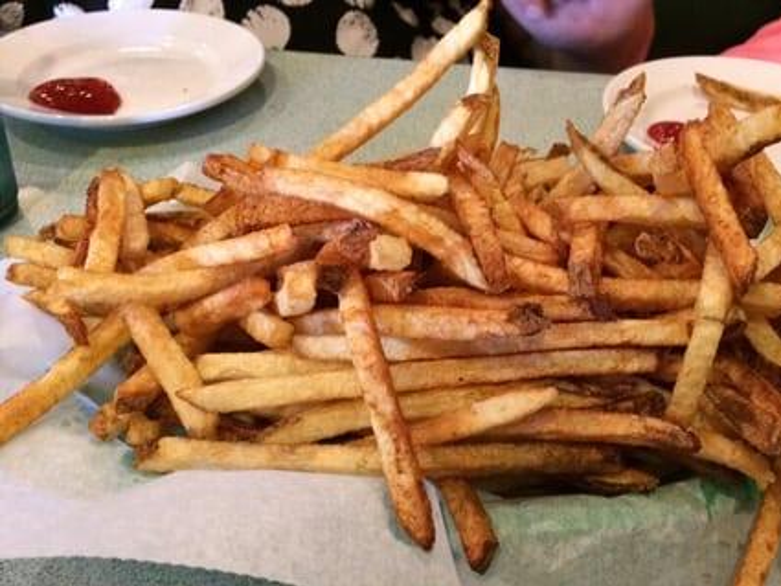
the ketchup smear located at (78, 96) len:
4.6 cm
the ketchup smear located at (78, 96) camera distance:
78.7 cm
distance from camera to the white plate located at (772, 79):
83.3 cm
